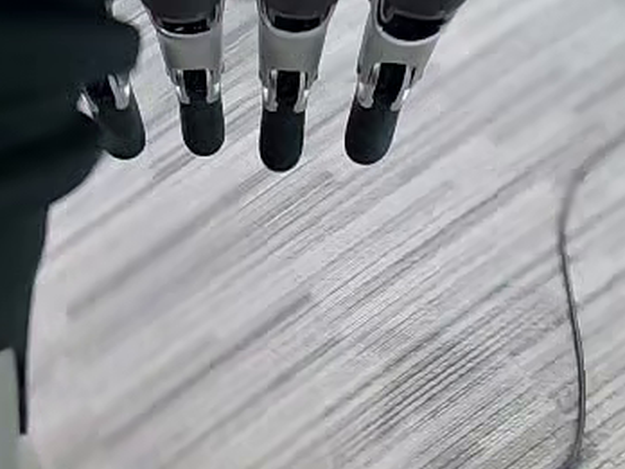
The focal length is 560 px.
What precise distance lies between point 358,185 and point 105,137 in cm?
67.8

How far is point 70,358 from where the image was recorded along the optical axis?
0.783m

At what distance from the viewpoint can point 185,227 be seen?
2.842 ft

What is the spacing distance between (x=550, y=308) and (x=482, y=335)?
0.080m

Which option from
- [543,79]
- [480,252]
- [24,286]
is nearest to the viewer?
[24,286]

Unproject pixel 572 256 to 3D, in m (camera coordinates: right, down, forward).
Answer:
(0.298, 0.028, 0.709)

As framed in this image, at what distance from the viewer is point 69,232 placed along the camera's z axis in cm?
92.0

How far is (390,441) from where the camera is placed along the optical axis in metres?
0.631

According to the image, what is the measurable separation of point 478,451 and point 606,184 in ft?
1.203

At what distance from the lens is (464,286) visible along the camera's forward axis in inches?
28.15

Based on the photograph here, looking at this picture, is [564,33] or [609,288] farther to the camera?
[564,33]

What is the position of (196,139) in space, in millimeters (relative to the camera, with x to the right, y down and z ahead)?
(-40, -32, 194)

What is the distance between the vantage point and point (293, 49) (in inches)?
5.87

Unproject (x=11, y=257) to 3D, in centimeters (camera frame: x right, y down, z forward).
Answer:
(-3.3, 0.2, 5.8)

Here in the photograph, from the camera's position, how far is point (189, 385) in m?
0.718

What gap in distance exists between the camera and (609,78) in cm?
83.6

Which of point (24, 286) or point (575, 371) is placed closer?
point (24, 286)

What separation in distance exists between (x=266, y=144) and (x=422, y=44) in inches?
3.09

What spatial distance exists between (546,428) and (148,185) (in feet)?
2.206

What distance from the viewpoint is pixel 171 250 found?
84.8 cm

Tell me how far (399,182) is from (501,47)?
269 mm

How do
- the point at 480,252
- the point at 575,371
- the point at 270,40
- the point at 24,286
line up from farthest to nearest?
the point at 480,252
the point at 575,371
the point at 270,40
the point at 24,286

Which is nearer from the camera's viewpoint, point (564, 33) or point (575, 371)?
point (575, 371)
